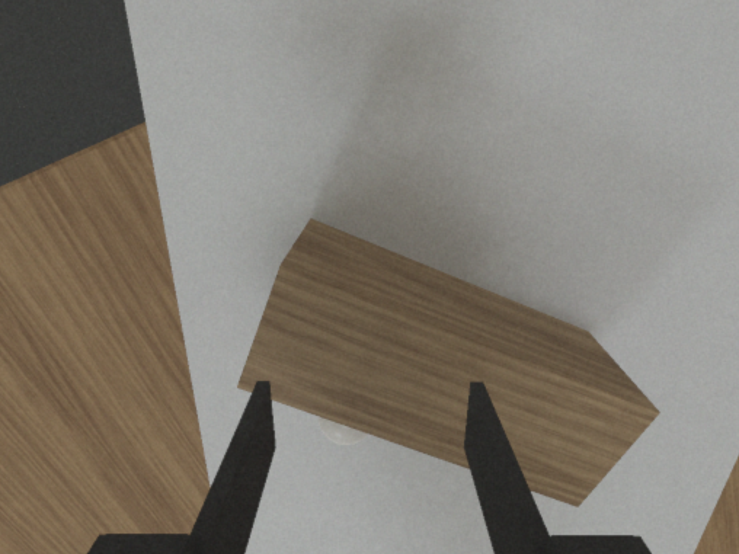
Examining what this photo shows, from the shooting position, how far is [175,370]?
218 mm

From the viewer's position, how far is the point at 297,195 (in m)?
0.180

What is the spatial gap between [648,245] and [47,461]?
33.8 centimetres

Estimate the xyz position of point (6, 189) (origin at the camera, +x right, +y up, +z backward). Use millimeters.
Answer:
(-159, 38, -185)

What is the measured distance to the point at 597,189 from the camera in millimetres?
175

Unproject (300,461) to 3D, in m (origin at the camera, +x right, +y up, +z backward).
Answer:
(-0.039, -0.104, -0.238)

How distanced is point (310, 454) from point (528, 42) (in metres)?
0.221

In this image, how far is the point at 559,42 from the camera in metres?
0.155

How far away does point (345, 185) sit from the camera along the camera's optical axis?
0.178 metres

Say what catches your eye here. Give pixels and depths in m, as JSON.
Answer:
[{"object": "block", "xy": [422, 355], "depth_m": 0.141}]

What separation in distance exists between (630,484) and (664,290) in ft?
0.392

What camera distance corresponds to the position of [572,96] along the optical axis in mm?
162

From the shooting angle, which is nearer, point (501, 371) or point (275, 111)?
point (501, 371)

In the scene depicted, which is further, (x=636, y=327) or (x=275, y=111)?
(x=636, y=327)

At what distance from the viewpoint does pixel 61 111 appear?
763 millimetres

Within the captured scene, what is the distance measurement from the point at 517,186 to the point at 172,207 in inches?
5.81

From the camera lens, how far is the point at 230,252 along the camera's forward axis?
0.191m
